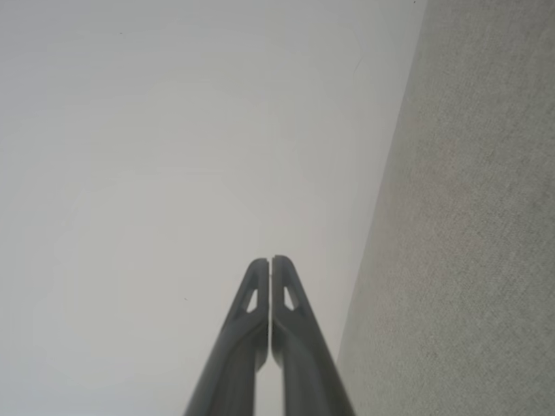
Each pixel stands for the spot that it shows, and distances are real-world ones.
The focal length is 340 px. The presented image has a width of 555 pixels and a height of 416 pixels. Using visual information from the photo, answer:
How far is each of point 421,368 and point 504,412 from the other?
96mm

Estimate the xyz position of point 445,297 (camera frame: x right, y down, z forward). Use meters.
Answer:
(0.123, 0.066, 0.248)

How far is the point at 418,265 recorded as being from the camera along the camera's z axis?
0.30m

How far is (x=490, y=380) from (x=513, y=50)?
192 mm

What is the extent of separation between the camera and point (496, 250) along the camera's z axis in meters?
0.20

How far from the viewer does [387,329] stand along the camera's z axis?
1.205 ft

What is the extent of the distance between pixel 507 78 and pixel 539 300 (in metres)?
0.12

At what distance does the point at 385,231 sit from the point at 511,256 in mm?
219

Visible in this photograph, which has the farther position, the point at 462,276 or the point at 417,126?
the point at 417,126

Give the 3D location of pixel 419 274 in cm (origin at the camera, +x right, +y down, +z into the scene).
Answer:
(12.3, 5.7, 29.3)

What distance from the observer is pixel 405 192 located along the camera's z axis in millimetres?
339

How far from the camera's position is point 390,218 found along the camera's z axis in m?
0.38

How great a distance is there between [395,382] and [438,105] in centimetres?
26.3

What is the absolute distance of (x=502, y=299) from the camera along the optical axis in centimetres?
19.0

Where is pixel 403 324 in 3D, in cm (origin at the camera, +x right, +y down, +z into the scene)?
(12.1, 11.2, 32.4)

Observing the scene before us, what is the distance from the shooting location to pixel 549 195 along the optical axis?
16.3cm

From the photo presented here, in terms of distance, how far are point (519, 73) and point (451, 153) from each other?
0.251 ft

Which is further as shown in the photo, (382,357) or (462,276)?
(382,357)

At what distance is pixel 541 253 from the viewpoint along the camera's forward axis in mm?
165

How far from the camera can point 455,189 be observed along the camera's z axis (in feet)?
0.80
